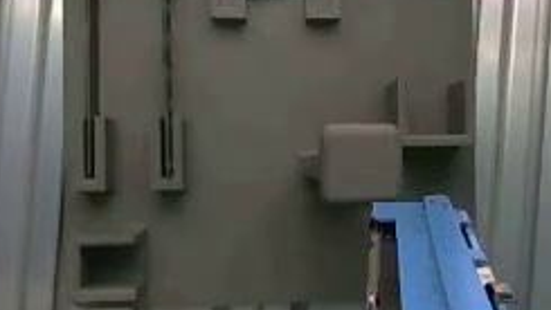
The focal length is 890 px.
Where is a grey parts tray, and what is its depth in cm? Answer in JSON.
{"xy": [273, 52], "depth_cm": 45.2}
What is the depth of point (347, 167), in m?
0.319
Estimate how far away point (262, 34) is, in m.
0.452
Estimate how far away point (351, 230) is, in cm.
45.9
